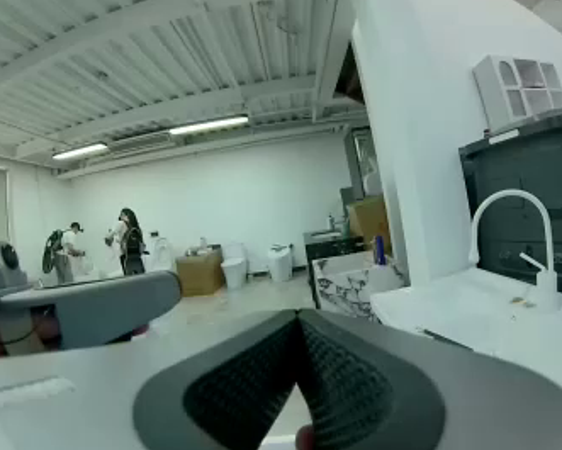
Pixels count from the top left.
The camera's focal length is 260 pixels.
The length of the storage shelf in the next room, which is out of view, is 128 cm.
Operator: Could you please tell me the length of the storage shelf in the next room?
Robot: The storage shelf in the next room is 128 cm long.
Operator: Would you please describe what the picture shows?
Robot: A gripper's dark jaws are in the foreground, with a white curved faucet on the right and two people, toilets and a cardboard box farther back in a white room.
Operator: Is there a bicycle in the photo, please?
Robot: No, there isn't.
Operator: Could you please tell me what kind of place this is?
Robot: It is a large indoor room with white walls and a white ceiling that looks like a workshop or showroom.
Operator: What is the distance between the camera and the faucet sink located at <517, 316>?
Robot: 0.53 metres
